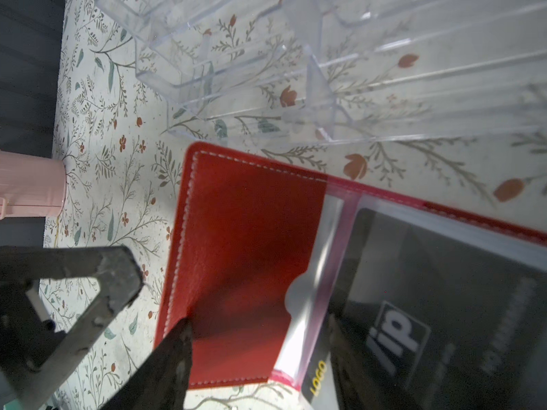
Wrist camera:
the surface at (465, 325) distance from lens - 75 mm.
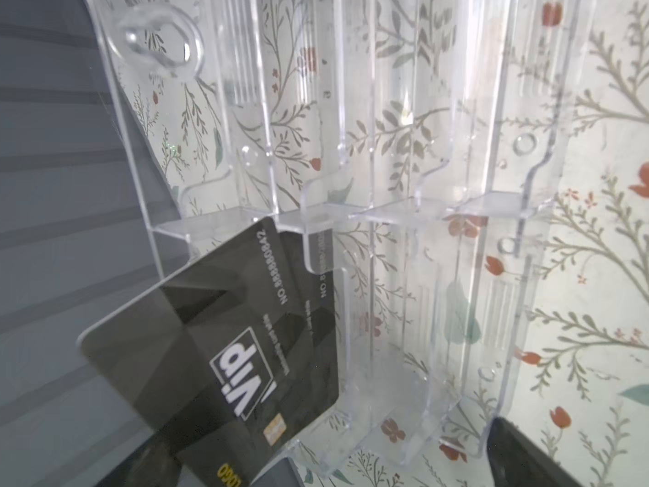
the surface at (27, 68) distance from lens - 290 mm.
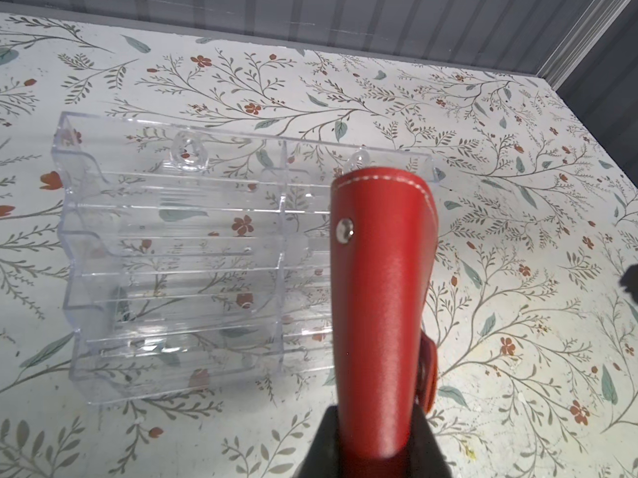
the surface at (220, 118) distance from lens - 329 mm.
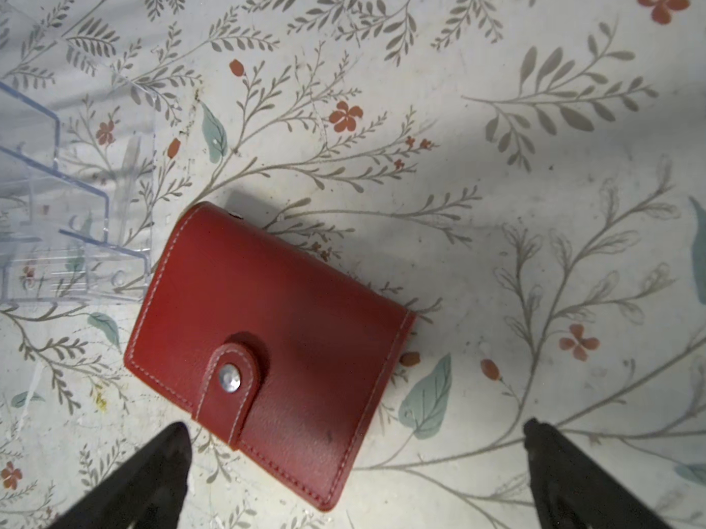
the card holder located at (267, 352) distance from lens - 127 mm.
